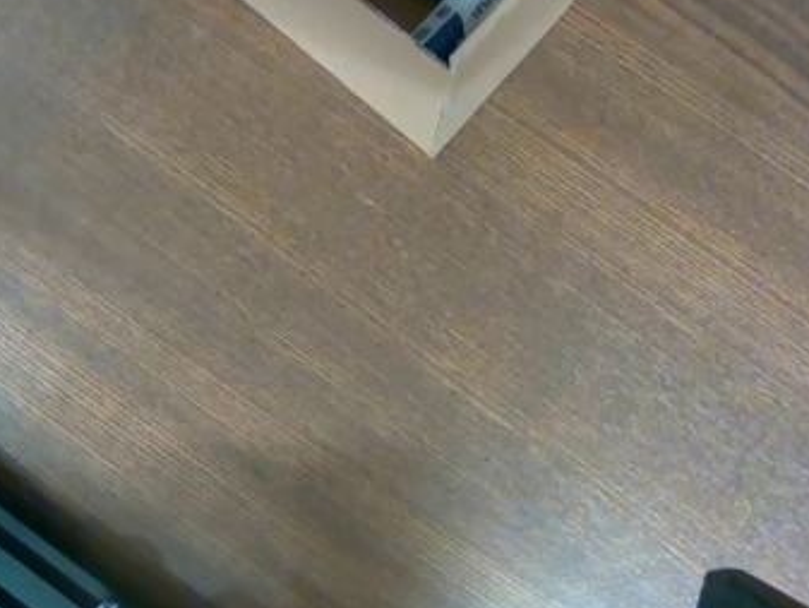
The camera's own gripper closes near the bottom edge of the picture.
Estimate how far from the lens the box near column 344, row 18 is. 10.0 inches.
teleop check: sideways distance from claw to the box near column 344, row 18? Right 0.2 inches.
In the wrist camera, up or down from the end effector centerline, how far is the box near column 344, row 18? Up 2.1 inches.
